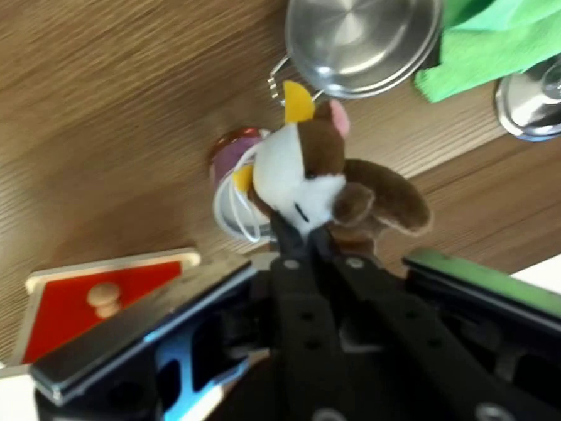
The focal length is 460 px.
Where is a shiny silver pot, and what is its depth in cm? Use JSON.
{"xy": [365, 11], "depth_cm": 29.5}
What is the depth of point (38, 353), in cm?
31.6
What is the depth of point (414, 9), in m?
0.291
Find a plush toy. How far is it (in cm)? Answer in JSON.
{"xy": [326, 189], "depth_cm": 14.9}
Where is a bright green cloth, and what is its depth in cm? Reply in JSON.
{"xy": [518, 19], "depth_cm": 28.1}
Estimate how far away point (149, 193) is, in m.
0.364
